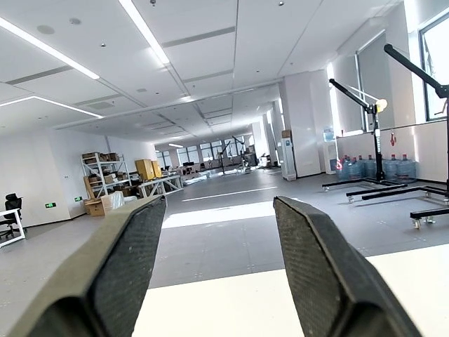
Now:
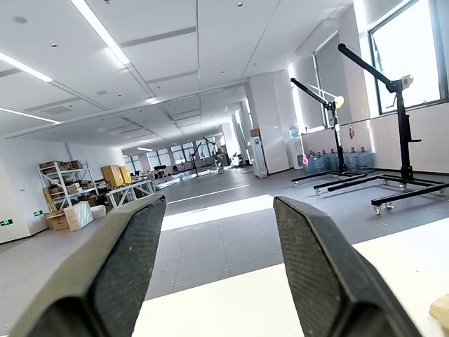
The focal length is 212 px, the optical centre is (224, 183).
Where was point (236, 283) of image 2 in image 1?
[267, 280]
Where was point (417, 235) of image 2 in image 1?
out of view
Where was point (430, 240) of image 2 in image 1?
out of view
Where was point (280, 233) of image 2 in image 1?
on the gripper
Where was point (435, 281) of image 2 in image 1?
out of view
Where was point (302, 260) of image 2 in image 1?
on the gripper
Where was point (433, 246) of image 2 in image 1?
out of view
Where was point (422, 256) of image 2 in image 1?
out of view
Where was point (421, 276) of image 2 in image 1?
out of view
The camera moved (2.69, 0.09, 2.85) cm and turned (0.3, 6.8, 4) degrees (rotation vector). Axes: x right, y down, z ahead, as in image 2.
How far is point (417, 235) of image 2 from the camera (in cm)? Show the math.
In image 1: out of view, so can't triangulate
Depth: about 45.1 cm
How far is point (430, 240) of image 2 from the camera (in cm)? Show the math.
In image 1: out of view, so can't triangulate
Depth: about 42.4 cm
